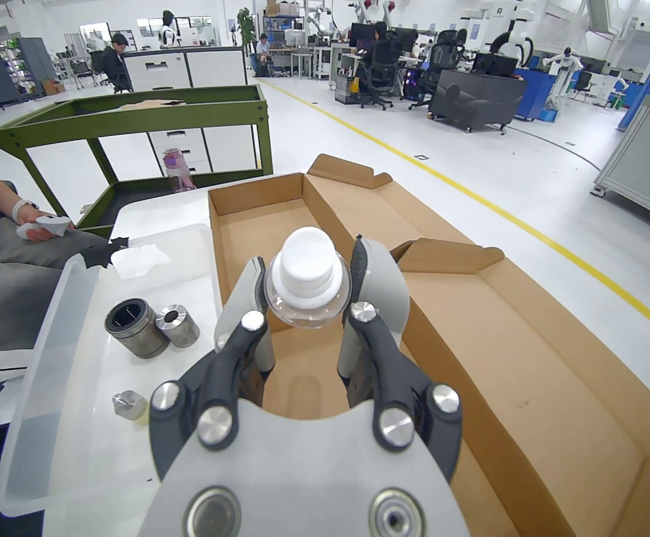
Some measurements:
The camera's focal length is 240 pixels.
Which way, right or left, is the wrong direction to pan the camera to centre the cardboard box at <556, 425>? left
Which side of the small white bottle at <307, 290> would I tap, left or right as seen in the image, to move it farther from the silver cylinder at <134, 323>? left
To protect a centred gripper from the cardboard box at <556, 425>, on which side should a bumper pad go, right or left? right
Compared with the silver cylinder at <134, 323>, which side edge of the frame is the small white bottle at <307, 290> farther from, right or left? left
